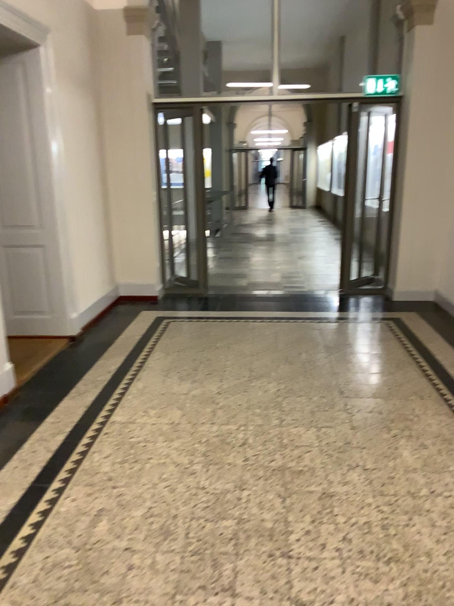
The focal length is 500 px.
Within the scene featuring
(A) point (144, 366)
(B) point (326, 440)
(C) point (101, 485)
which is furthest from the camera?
(A) point (144, 366)

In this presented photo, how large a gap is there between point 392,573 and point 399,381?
1.81 m

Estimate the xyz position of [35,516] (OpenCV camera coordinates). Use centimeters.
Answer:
(-83, 93, 217)

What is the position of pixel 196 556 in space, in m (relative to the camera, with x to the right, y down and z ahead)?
(-0.12, 0.99, 1.94)

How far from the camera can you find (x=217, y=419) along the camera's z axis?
9.81ft

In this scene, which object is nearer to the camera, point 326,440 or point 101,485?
point 101,485

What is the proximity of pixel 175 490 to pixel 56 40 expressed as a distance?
370cm

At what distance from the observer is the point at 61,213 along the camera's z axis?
4168mm

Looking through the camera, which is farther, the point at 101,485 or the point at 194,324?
the point at 194,324

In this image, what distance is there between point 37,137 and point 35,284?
3.93ft

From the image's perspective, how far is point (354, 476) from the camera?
242 centimetres

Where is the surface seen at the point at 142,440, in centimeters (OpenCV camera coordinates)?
(-48, 77, 277)

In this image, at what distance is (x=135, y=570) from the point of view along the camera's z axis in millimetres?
1881

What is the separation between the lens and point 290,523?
211 cm

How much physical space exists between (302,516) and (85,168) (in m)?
3.95

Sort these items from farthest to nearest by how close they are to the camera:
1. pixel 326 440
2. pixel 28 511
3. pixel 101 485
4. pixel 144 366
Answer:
pixel 144 366 > pixel 326 440 > pixel 101 485 > pixel 28 511

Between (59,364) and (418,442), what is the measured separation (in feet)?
8.57

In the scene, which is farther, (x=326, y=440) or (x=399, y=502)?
(x=326, y=440)

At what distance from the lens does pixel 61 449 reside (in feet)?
8.78

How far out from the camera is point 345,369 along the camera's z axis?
3.71 m

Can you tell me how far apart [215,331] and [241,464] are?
84.1 inches

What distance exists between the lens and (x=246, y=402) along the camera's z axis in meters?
3.20

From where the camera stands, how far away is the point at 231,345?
166 inches
